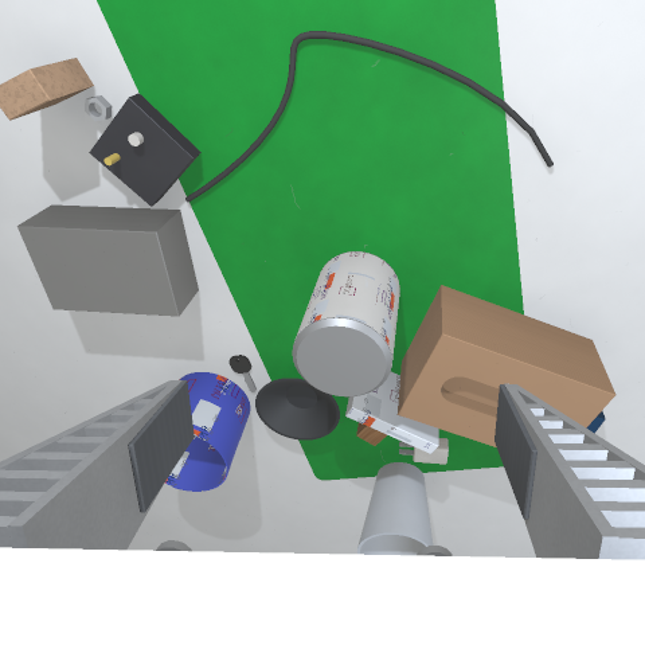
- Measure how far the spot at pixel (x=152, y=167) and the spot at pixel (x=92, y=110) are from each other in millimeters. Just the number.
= 59
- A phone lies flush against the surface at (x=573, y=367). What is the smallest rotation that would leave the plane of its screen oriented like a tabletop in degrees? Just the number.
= 90
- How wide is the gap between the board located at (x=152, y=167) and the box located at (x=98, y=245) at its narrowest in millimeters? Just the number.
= 8
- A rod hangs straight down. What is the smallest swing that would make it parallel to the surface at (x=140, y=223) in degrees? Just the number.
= 0
